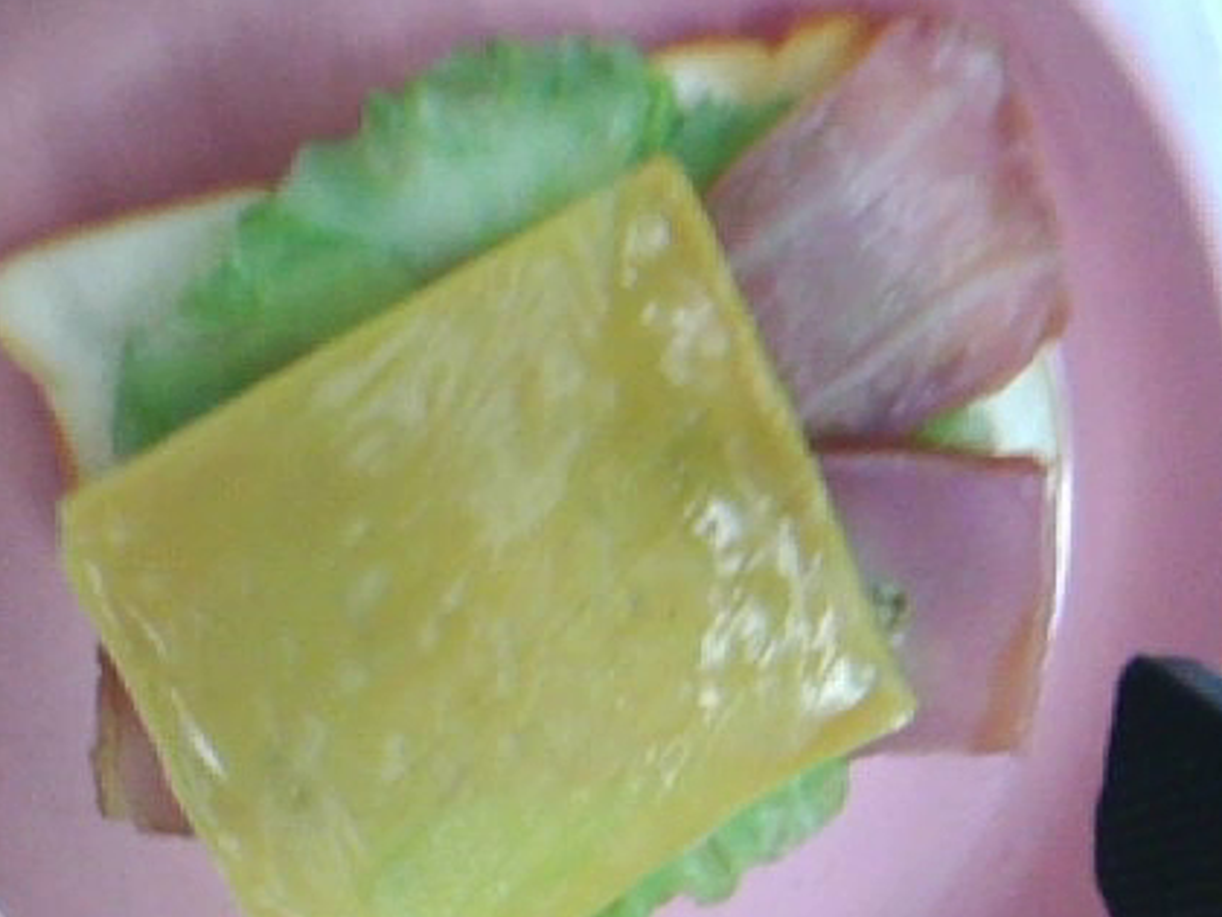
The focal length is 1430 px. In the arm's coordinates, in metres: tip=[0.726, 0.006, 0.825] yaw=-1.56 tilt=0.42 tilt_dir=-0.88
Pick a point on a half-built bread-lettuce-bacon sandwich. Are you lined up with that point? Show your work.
Half-built bread-lettuce-bacon sandwich: at (548, 496)
Going straight down, the gripper lands at: (397, 623)
Gap right in the picture ≈ 0.018 m
Gap up in the picture ≈ 0.014 m
Picture right, in the arm's axes = (cos(yaw), sin(yaw)) = (cos(-1.56), sin(-1.56)) = (0.011, -1.000)
Picture up, in the arm's axes = (-sin(yaw), cos(yaw)) = (1.000, 0.011)
Move = gap right × picture right + gap up × picture up = 0.018 × (0.011, -1.000) + 0.014 × (1.000, 0.011) = (0.014, -0.018) m
New position = tip + move = (0.726, 0.006) + (0.014, -0.018) = (0.740, -0.012) m
Distance to move = √(0.014² + (-0.018)²) = 0.023 m
Lined up (within 0.02 m)? 0.023 ≥ 0.02, so no
